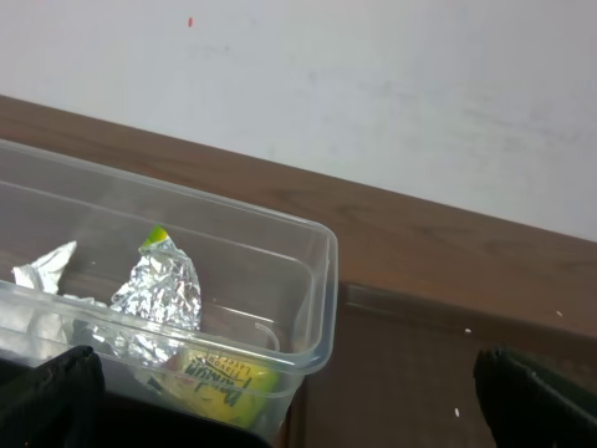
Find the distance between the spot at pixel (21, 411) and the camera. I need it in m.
0.068 m
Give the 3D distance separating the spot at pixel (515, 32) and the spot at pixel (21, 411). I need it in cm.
61.7 cm
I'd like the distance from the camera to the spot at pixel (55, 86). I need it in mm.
598 mm
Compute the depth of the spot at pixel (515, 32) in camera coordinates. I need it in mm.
516 mm
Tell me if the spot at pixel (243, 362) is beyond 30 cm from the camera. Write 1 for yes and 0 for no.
0
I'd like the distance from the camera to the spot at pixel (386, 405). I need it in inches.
11.4 in
